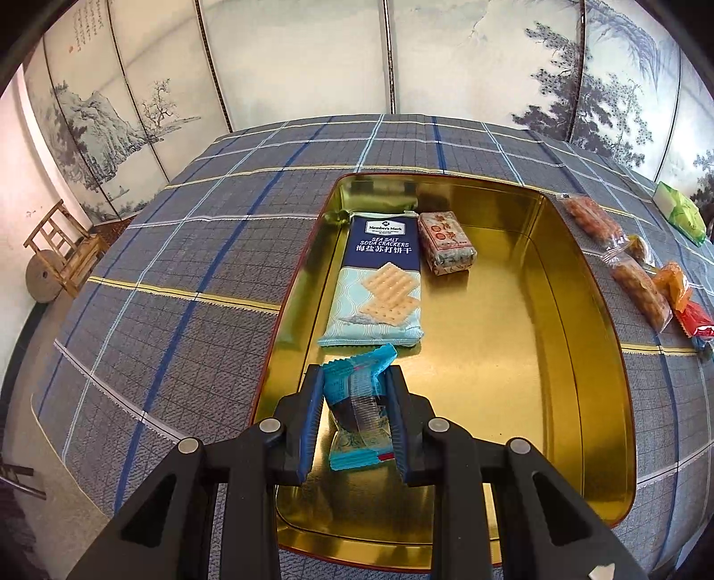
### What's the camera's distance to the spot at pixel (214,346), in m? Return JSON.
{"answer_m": 0.177}

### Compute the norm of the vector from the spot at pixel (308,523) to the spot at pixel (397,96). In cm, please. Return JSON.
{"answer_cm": 78.8}

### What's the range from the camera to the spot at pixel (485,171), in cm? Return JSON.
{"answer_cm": 29.3}

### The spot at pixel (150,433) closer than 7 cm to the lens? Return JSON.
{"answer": false}

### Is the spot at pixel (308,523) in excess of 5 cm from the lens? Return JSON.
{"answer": true}

